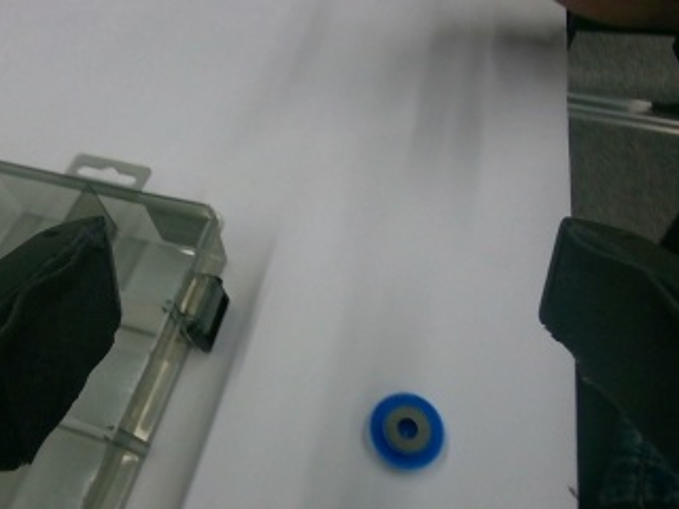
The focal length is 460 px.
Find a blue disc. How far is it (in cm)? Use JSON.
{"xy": [406, 431], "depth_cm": 18.3}
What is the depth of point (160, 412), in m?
0.188
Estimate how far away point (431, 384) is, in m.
0.197
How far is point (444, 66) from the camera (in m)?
0.305
